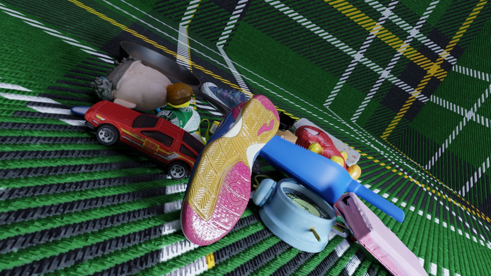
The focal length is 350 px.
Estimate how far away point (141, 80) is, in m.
0.586
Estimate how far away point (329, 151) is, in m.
0.899
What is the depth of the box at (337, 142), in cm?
109.6
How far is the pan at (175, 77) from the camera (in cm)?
91.1
